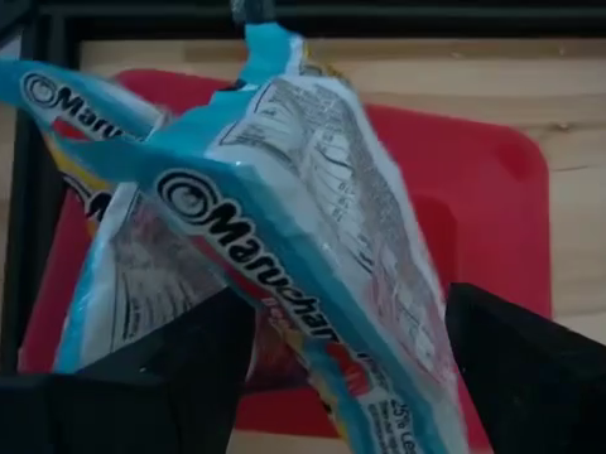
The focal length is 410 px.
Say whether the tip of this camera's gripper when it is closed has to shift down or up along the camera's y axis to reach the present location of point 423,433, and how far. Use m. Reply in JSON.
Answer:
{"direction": "down", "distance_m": 0.027}

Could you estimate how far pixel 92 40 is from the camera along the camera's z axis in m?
0.228

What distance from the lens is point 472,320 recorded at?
89 millimetres

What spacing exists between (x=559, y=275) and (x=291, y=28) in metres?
0.207

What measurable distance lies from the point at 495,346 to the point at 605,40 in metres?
0.295

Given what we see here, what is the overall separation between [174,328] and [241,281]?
0.050ft

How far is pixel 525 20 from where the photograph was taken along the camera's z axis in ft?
0.843

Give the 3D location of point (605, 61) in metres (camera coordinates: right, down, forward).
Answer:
(0.202, -0.111, 0.263)

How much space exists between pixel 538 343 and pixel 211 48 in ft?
0.741

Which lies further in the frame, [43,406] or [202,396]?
[202,396]

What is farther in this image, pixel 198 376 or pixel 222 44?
pixel 222 44

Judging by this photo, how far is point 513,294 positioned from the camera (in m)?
0.202

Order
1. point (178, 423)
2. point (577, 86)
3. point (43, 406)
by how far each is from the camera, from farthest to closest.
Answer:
1. point (577, 86)
2. point (178, 423)
3. point (43, 406)

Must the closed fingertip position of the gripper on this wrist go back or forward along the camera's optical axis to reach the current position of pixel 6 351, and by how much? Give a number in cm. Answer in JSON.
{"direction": "forward", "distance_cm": 6.2}

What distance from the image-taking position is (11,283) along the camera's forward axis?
0.178 m

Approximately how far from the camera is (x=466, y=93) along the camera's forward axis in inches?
9.67

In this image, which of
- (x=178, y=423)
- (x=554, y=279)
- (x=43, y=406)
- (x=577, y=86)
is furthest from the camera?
(x=577, y=86)

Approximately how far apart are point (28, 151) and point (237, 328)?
0.163m

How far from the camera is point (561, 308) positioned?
0.213 m

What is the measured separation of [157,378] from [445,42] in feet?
0.868

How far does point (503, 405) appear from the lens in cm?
7.8

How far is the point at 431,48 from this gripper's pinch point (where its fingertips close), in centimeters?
20.6

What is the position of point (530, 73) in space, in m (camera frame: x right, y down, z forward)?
(0.145, -0.098, 0.254)

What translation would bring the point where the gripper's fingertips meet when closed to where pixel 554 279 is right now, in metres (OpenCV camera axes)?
(0.124, 0.009, 0.108)

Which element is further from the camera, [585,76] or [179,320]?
[585,76]

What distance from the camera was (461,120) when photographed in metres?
0.224

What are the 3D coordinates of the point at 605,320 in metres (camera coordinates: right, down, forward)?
(0.166, 0.051, 0.214)
